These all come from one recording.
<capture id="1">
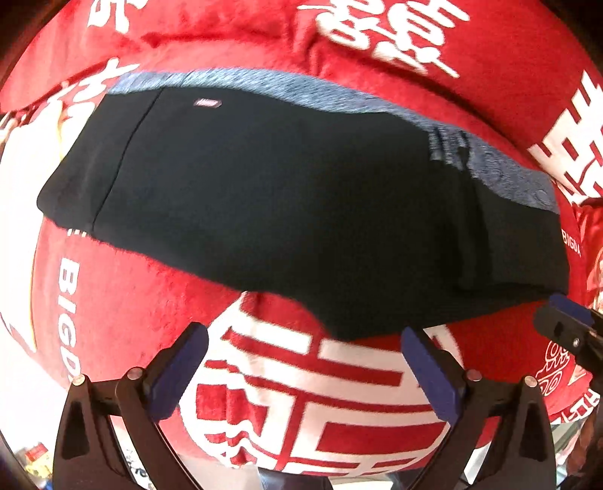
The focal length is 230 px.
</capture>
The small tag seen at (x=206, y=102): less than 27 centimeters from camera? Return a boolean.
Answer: True
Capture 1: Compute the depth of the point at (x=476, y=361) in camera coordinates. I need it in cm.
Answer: 17.8
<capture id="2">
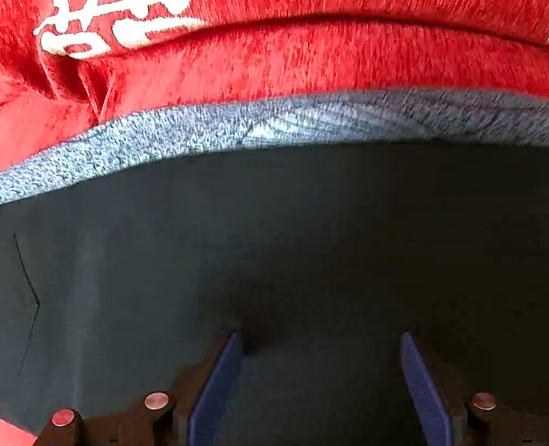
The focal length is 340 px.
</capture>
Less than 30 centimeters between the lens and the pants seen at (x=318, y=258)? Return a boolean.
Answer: True
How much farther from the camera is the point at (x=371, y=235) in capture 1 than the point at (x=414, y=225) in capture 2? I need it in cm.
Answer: 4.7
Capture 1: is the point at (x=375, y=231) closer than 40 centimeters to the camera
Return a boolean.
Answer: True
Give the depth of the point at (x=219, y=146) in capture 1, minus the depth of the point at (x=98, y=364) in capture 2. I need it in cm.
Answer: 4.5
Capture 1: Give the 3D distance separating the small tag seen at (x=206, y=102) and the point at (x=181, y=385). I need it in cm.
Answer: 23.6
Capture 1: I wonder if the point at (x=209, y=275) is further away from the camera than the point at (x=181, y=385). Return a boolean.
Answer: True
